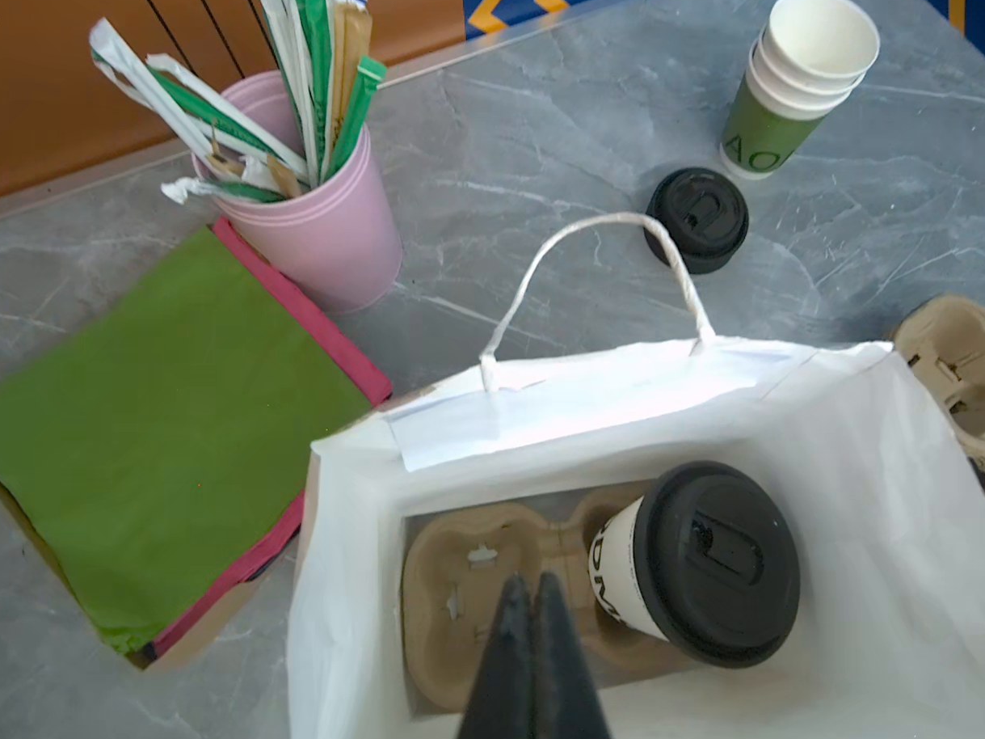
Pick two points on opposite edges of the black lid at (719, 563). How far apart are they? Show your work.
Actual span ≈ 8.0 cm
Edges: (639, 585), (794, 544)
Apparent span = √((794 - 639)² + (585 - 544)²) = 160 px
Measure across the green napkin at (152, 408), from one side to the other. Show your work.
Actual span ≈ 19.8 cm
Edges: (89, 324), (254, 544)
Apparent span = √((254 - 89)² + (544 - 324)²) = 275 px
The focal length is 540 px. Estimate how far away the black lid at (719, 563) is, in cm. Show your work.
Distance from the camera = focal length · actual span / apparent span = 540 · 8.0 / 160 = 27.0 cm
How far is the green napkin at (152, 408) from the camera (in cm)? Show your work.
Distance from the camera = focal length · actual span / apparent span = 540 · 19.8 / 275 = 38.9 cm
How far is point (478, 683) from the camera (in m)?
0.070
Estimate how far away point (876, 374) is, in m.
0.199
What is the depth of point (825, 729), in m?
0.206
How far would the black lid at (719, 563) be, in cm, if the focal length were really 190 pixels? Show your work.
Distance from the camera = focal length · actual span / apparent span = 190 · 8.0 / 160 = 9.5 cm
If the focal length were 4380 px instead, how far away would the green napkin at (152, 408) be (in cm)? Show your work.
Distance from the camera = focal length · actual span / apparent span = 4380 · 19.8 / 275 = 315.4 cm
